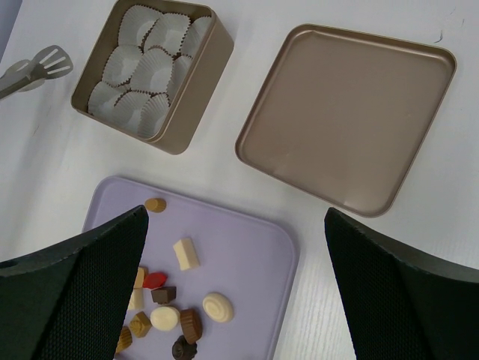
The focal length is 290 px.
**Question:** Would at least one of these be false in the camera view: 'the white paper cup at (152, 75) is right of the gripper', 'the gripper is left of the white paper cup'?
**Answer:** Yes

**Question:** If the gripper closed right now aiming at the white paper cup, on which side of the gripper, from the camera's view, would the white paper cup be left behind, right or left?
**Answer:** Left

